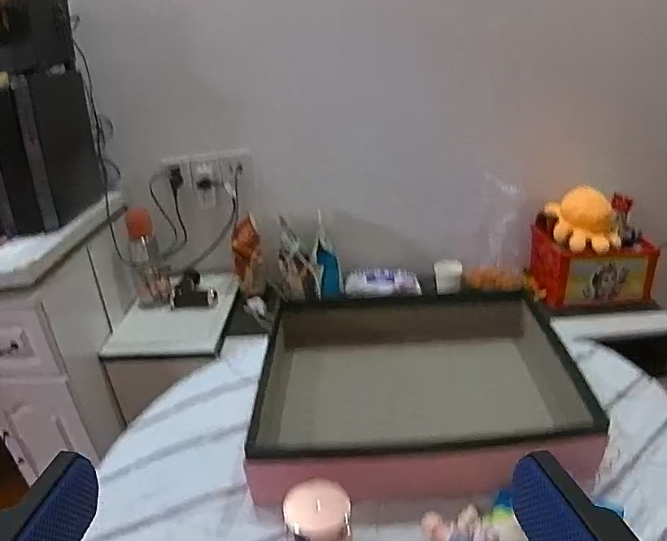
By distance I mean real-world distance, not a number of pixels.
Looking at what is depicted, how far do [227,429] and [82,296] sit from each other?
780 mm

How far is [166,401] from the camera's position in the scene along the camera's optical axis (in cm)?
47.9

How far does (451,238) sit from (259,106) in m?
0.624

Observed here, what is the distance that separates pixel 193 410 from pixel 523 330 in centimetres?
36.5

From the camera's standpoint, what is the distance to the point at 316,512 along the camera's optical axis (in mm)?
292

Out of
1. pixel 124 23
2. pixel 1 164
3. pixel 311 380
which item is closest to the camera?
pixel 311 380

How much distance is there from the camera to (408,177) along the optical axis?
130.8cm

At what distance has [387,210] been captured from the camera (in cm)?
134.4

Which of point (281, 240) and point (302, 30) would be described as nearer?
point (302, 30)

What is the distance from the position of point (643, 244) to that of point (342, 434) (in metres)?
1.144

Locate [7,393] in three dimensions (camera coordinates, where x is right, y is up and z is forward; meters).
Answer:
(-0.746, -0.272, 0.950)

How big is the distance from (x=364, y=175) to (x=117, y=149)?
0.687m

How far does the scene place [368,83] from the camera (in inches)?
47.86

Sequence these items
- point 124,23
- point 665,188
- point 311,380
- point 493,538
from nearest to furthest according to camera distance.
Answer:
point 493,538
point 311,380
point 124,23
point 665,188

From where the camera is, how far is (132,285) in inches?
51.31

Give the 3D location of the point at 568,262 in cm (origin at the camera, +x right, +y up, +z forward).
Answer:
(58.3, 2.7, 115.2)

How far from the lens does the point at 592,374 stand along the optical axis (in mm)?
467

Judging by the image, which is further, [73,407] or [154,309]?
[154,309]

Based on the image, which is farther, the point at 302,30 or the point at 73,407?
the point at 302,30

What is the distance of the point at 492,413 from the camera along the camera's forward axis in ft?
1.408

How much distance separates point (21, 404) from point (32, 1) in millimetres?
944

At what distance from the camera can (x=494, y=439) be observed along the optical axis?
0.332 meters

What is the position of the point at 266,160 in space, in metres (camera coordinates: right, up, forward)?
(-0.175, 0.293, 1.300)
